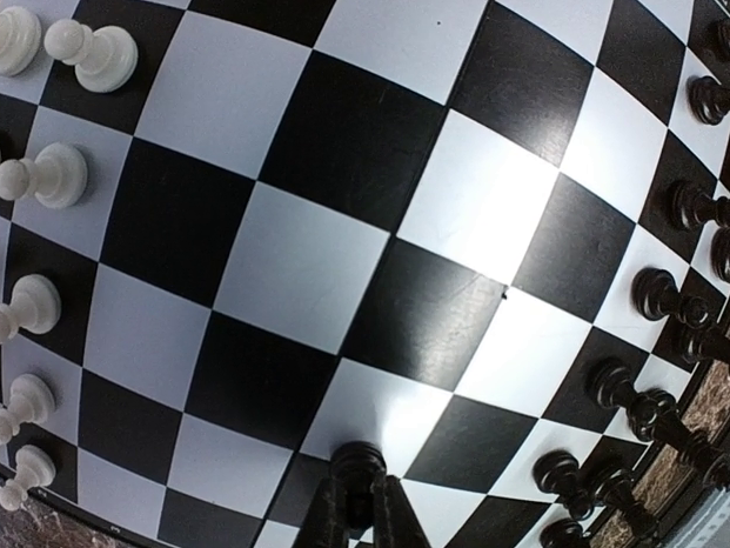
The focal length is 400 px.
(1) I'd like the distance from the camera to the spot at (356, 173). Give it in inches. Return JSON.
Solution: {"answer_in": 3}
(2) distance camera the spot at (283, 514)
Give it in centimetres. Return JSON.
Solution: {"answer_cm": 11}
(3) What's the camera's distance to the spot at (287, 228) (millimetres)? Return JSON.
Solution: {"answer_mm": 87}
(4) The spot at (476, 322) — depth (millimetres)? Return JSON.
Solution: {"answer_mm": 97}
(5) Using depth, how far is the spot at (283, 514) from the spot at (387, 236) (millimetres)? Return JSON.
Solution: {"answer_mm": 89}
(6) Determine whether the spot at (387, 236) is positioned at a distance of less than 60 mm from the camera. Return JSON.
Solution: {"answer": false}
